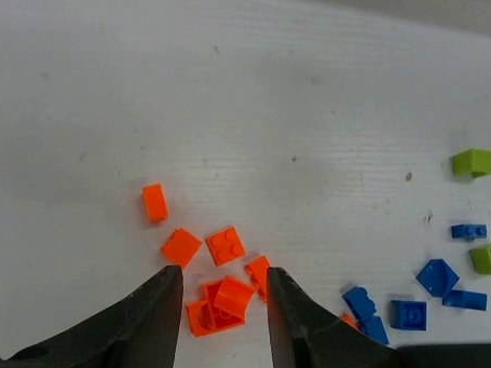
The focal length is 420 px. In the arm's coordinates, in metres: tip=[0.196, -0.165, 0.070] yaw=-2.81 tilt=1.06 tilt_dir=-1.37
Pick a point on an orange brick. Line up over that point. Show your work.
Orange brick: at (226, 247)
Going straight down, the gripper lands at: (209, 281)
Offset right in the picture ≈ 0.009 m
Offset up in the picture ≈ 0.017 m
Picture right, in the arm's axes = (cos(yaw), sin(yaw)) = (cos(-2.81), sin(-2.81)) = (-0.946, -0.326)
Picture up, in the arm's axes = (-sin(yaw), cos(yaw)) = (0.326, -0.946)
Move = offset right · picture right + offset up · picture up = 0.009 · (-0.946, -0.326) + 0.017 · (0.326, -0.946) = (-0.003, -0.019) m
Target = tip + move = (0.196, -0.165) + (-0.003, -0.019) = (0.193, -0.184) m
Distance to move = √((-0.003)² + (-0.019)²) = 0.019 m
Lined up before the move (within 0.02 m)? 0.019 < 0.02, so yes
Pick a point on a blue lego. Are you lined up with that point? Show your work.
Blue lego: at (436, 276)
Going straight down, the gripper lands at: (209, 281)
Offset right in the picture ≈ 0.130 m
Offset up in the picture ≈ 0.002 m
Picture right, in the arm's axes = (cos(yaw), sin(yaw)) = (cos(-2.81), sin(-2.81)) = (-0.946, -0.326)
Picture up, in the arm's axes = (-sin(yaw), cos(yaw)) = (0.326, -0.946)
Move = offset right · picture right + offset up · picture up = 0.130 · (-0.946, -0.326) + 0.002 · (0.326, -0.946) = (-0.122, -0.044) m
Target = tip + move = (0.196, -0.165) + (-0.122, -0.044) = (0.074, -0.209) m
Distance to move = √((-0.122)² + (-0.044)²) = 0.130 m
Lined up (within 0.02 m)? 0.130 ≥ 0.02, so no
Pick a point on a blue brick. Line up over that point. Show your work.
Blue brick: at (458, 298)
Going straight down, the gripper lands at: (209, 281)
Offset right in the picture ≈ 0.139 m
Offset up in the picture ≈ -0.010 m
Picture right, in the arm's axes = (cos(yaw), sin(yaw)) = (cos(-2.81), sin(-2.81)) = (-0.946, -0.326)
Picture up, in the arm's axes = (-sin(yaw), cos(yaw)) = (0.326, -0.946)
Move = offset right · picture right + offset up · picture up = 0.139 · (-0.946, -0.326) + (-0.010) · (0.326, -0.946) = (-0.135, -0.036) m
Target = tip + move = (0.196, -0.165) + (-0.135, -0.036) = (0.061, -0.201) m
Distance to move = √((-0.135)² + (-0.036)²) = 0.140 m
Lined up before the move (within 0.02 m)? 0.140 ≥ 0.02, so no
